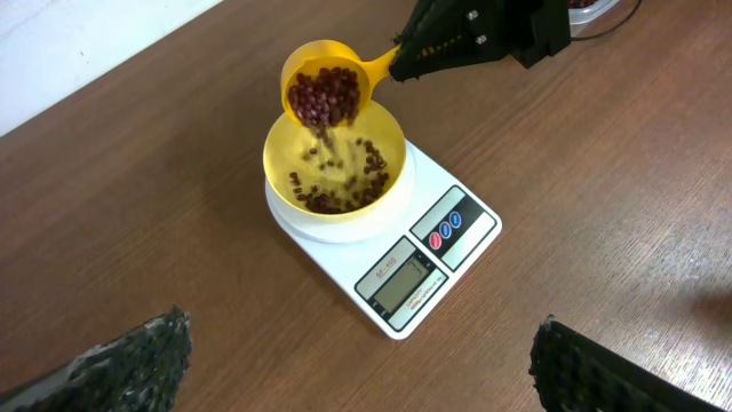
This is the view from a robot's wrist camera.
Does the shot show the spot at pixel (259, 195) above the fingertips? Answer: Yes.
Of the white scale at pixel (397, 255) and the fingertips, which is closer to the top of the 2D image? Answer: The white scale at pixel (397, 255).
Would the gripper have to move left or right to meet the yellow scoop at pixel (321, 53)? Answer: Left.
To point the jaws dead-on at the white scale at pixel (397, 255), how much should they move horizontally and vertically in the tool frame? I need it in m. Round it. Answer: 0.03 metres right and 0.12 metres down.
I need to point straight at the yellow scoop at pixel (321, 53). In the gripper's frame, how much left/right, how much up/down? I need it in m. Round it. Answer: 0.03 metres left and 0.06 metres up.
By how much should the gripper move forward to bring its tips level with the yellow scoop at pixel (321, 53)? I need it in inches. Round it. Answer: 8 inches.
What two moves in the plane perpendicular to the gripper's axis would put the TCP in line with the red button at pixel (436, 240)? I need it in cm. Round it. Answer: 6 centimetres right and 11 centimetres down.
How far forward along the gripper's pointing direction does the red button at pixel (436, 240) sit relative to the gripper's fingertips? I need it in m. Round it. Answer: 0.22 metres.
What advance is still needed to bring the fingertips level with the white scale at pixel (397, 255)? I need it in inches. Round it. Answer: 8 inches.
